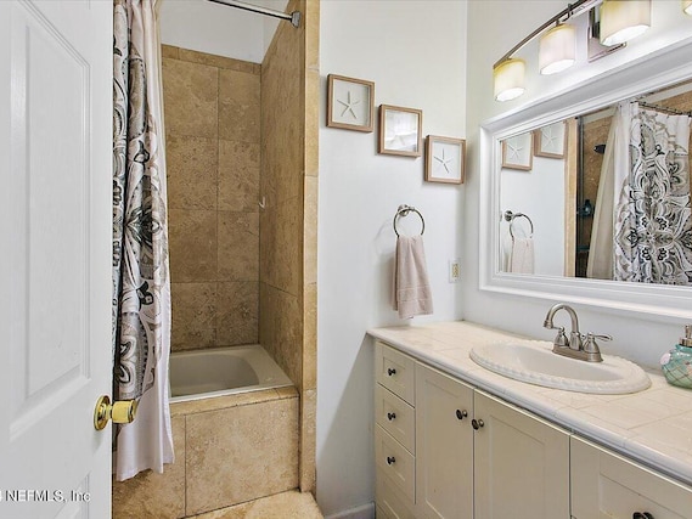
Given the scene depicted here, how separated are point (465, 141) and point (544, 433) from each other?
153 centimetres

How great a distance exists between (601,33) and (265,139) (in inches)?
72.0

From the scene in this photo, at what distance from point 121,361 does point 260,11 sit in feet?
5.08

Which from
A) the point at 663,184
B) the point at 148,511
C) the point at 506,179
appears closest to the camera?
the point at 663,184

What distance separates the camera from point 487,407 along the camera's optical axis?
113 cm

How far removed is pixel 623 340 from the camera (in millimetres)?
1305

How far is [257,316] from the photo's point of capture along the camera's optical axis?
2657 millimetres

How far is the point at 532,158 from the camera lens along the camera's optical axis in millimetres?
1712

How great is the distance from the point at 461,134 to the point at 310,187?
36.8 inches

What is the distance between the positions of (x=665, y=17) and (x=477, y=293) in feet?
4.15

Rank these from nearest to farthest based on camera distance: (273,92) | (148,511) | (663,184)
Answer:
1. (663,184)
2. (148,511)
3. (273,92)

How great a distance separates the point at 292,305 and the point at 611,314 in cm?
131

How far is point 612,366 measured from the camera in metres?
1.17

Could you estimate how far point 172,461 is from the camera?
1.40 meters

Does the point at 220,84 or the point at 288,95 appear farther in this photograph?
the point at 220,84

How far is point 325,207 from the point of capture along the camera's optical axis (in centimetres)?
173

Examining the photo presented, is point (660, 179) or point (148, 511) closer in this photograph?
point (660, 179)

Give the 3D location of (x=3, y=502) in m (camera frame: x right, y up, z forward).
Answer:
(-0.40, -0.28, 0.43)

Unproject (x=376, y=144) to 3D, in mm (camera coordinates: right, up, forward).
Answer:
(149, 565, 1827)

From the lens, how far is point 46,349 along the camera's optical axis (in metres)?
0.55

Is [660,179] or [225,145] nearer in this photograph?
[660,179]

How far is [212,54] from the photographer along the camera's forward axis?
2497 millimetres

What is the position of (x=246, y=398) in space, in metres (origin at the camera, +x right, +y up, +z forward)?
(-0.44, -0.61, 1.64)
